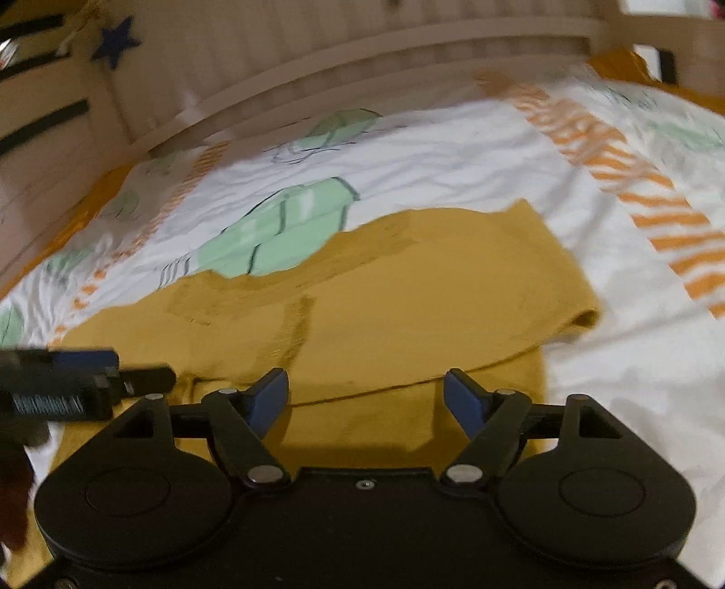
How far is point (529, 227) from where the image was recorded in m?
0.221

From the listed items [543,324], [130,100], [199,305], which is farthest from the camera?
[130,100]

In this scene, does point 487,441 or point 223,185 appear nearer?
point 487,441

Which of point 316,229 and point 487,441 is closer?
point 487,441

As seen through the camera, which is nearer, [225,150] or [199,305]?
[199,305]

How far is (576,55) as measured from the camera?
0.712 m

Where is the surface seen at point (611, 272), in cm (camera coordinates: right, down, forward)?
(15.4, -1.4, 17.2)

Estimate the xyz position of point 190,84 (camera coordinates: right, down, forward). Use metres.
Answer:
(-0.629, -0.754, 0.916)

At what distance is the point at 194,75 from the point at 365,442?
1.284m

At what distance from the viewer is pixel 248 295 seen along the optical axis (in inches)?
11.24

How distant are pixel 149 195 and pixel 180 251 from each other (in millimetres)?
524

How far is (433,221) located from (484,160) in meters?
0.158

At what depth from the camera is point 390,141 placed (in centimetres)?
48.5

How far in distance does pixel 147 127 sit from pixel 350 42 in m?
0.846

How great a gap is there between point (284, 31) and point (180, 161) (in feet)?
1.756

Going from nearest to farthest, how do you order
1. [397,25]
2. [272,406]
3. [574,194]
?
[272,406], [574,194], [397,25]

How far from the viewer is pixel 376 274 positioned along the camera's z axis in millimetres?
233

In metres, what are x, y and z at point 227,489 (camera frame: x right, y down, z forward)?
(-0.025, 0.034, 0.049)

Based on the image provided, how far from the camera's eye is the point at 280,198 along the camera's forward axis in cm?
42.7

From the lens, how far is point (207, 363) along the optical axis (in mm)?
219

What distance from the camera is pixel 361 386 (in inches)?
6.49

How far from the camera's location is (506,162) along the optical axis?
1.121ft

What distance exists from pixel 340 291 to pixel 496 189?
0.609 feet
